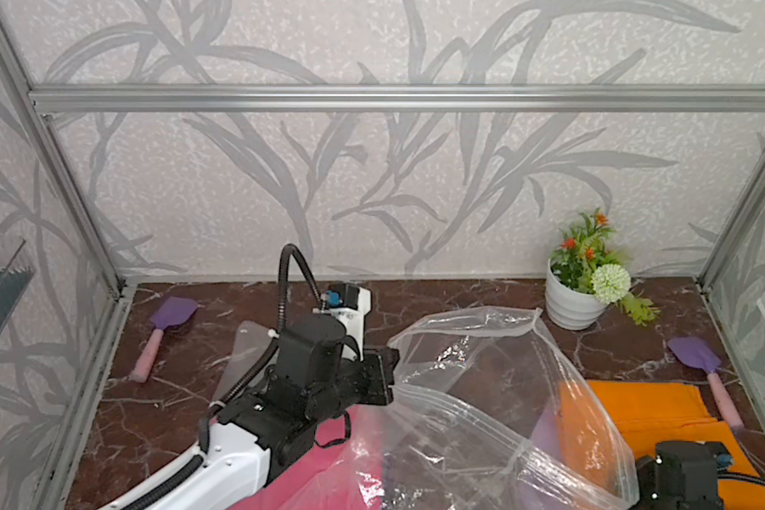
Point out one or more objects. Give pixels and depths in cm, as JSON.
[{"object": "white pot artificial plant", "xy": [585, 275], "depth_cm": 103.9}]
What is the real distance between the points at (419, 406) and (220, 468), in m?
0.328
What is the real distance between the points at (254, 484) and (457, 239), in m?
0.754
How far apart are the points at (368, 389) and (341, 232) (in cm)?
52.9
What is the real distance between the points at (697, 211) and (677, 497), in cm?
66.9
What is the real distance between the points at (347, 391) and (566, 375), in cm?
31.8
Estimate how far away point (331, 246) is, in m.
1.223
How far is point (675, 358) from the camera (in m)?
1.109
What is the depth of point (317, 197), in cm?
113.3
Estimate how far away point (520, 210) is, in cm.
116.1
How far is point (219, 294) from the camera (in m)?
1.217
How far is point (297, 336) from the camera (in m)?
0.623
